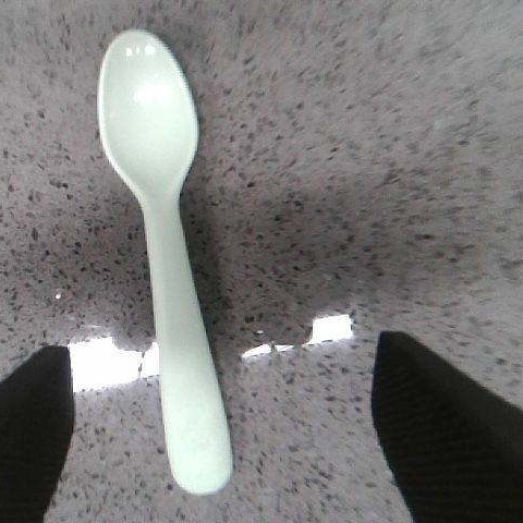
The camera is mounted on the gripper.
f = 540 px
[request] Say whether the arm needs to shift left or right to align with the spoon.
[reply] left
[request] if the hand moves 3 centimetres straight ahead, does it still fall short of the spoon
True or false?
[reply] true
